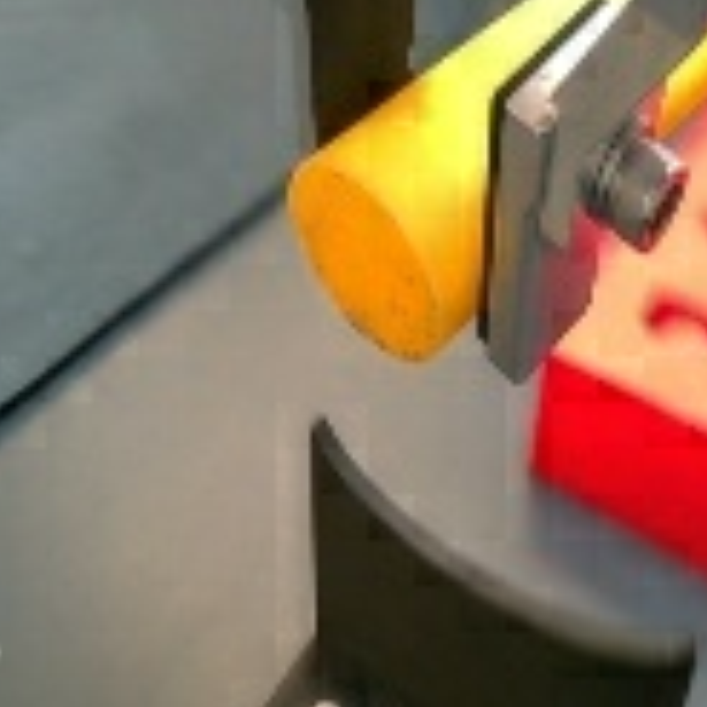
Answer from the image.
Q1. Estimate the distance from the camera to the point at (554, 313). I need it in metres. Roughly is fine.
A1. ~0.13 metres

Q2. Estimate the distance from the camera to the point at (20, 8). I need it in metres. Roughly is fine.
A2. ~0.44 metres

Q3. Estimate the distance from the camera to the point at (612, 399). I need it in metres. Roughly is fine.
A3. ~0.33 metres

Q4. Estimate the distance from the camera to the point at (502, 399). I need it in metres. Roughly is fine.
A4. ~0.40 metres

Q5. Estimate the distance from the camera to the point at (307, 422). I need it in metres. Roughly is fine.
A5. ~0.39 metres

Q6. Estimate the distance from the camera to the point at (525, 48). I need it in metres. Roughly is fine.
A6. ~0.14 metres

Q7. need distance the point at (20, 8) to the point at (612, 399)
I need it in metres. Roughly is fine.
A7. ~0.31 metres

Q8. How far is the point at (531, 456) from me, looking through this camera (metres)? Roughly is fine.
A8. ~0.37 metres

